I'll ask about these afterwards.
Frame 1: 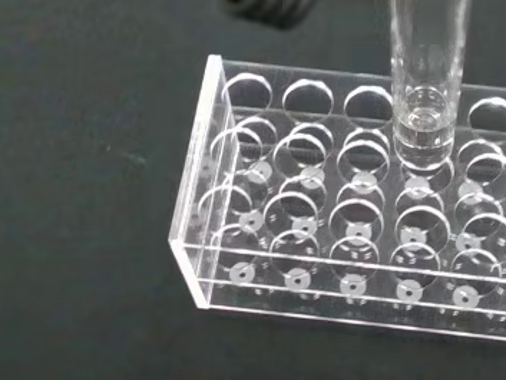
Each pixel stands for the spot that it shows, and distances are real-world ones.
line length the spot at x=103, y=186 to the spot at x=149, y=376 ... 8.9 cm
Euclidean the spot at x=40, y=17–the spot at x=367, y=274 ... 20.9 cm
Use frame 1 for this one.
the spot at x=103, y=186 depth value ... 39.9 cm
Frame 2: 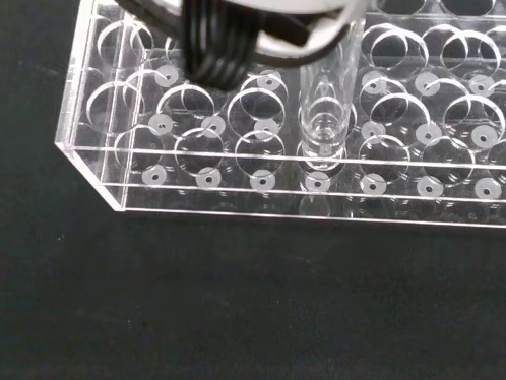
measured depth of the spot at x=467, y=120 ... 27.1 cm
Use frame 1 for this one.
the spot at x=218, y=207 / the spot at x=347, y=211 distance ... 5.6 cm
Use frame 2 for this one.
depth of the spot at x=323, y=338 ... 24.9 cm
